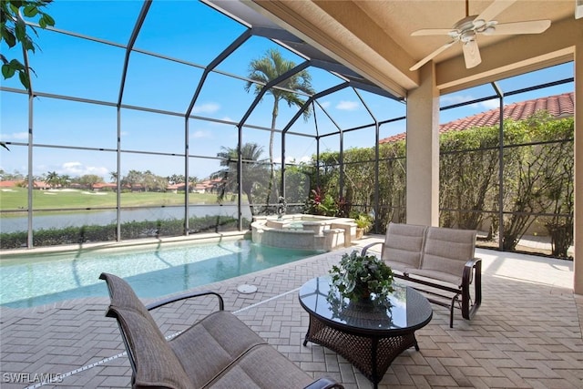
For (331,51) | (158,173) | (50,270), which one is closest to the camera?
(331,51)

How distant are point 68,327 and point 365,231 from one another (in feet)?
26.1

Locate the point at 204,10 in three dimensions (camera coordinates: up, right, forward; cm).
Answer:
(383, -181, 552)

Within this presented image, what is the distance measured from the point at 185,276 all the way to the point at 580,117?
6.91 meters

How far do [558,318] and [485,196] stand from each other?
4.37 metres

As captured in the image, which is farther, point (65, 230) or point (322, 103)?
point (322, 103)

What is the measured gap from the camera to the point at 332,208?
9.77m

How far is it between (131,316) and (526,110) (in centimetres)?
855

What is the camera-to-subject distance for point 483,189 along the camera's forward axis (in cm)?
683

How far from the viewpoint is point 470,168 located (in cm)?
709

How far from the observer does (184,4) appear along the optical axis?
541 centimetres

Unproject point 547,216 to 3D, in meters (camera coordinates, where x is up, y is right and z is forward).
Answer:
(-0.48, 5.63, 5.82)

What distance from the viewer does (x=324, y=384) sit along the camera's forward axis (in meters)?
1.23

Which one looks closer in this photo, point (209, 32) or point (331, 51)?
point (331, 51)

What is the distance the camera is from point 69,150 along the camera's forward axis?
679 centimetres

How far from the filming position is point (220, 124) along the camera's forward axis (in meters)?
8.81

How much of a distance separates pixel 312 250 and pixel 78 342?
17.7 ft

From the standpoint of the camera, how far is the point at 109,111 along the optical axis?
7.12 meters

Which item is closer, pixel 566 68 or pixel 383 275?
pixel 383 275

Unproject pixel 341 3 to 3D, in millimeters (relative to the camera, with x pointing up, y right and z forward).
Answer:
(2472, 642, 3424)

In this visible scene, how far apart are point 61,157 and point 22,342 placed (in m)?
5.89

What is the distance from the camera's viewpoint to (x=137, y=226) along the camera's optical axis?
302 inches

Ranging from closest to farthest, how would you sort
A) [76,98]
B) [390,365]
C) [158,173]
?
[390,365] → [76,98] → [158,173]
